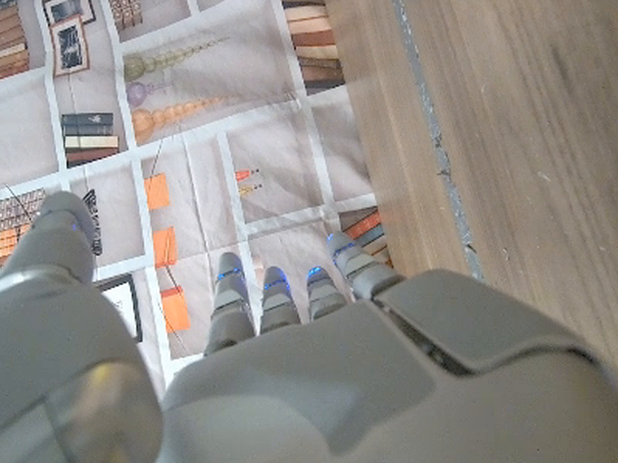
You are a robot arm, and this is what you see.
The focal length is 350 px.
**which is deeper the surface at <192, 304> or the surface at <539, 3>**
the surface at <192, 304>

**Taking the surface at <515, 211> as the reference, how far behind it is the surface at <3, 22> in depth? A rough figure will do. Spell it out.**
sixteen inches

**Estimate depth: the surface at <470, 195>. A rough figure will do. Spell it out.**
eleven inches

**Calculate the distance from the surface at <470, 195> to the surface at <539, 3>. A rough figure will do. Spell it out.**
five inches

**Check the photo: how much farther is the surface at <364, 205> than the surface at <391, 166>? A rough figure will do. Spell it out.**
five inches

